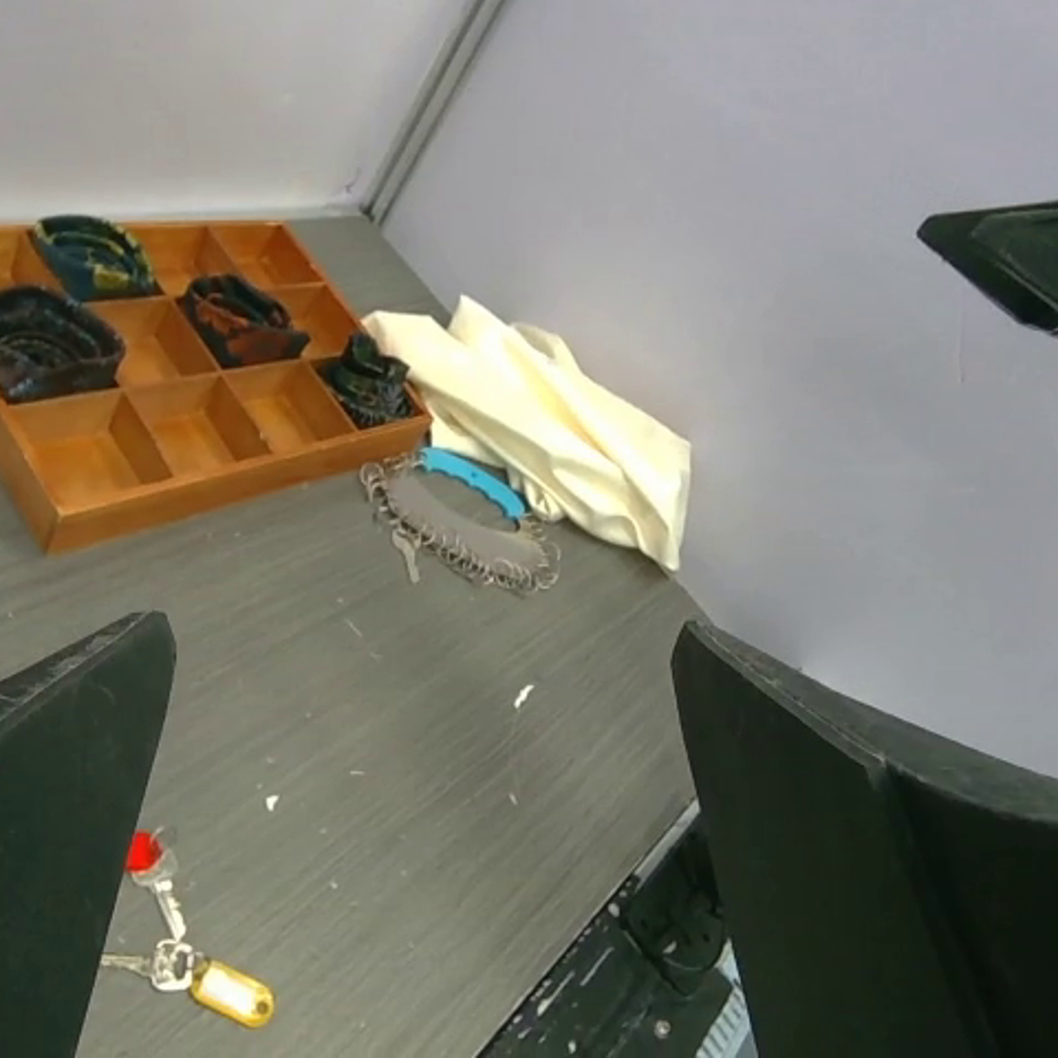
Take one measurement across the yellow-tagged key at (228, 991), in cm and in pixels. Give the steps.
Physical size ≈ 4.5 cm
Edges: (198, 977), (271, 1013)
Apparent size = √((271 − 198)² + (1013 − 977)²) = 81 px
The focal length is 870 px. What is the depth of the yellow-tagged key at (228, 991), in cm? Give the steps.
Distance = focal length × physical size ÷ apparent size = 870 × 4.5 ÷ 81 = 48.3 cm
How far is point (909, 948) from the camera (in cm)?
7.6
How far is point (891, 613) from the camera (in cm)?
83.2
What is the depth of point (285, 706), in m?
0.58
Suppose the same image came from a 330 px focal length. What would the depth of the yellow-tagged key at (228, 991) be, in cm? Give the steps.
Distance = focal length × physical size ÷ apparent size = 330 × 4.5 ÷ 81 = 18.3 cm
